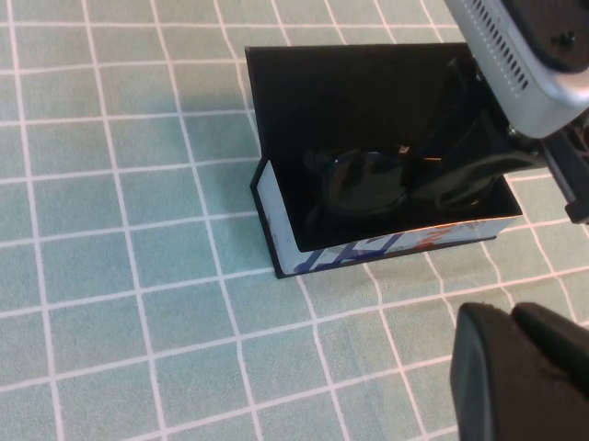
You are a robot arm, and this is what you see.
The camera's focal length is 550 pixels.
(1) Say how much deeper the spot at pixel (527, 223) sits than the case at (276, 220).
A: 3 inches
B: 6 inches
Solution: A
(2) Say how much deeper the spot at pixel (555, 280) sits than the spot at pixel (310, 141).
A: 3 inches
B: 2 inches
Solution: B
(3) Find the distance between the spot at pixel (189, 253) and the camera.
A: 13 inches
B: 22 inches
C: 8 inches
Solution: A
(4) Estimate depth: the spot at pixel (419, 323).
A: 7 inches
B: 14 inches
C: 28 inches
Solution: B
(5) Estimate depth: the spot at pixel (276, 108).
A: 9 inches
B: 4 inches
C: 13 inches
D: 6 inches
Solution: C
